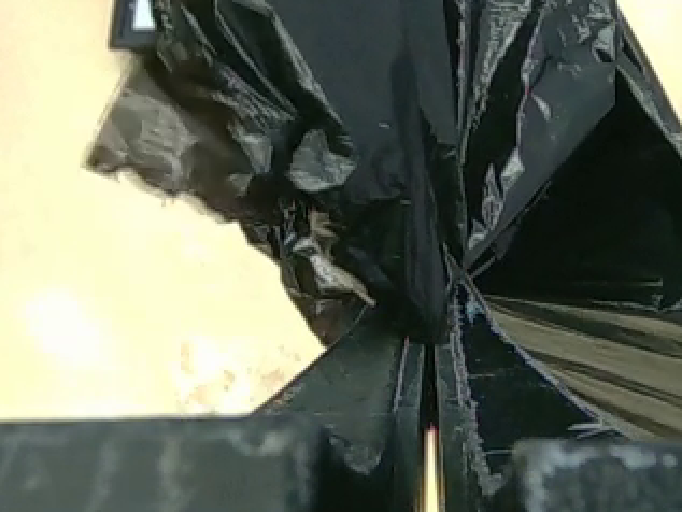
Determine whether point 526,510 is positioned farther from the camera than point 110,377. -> no
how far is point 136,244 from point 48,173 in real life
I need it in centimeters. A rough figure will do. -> 8 centimeters
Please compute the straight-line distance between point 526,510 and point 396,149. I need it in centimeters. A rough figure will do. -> 9 centimeters
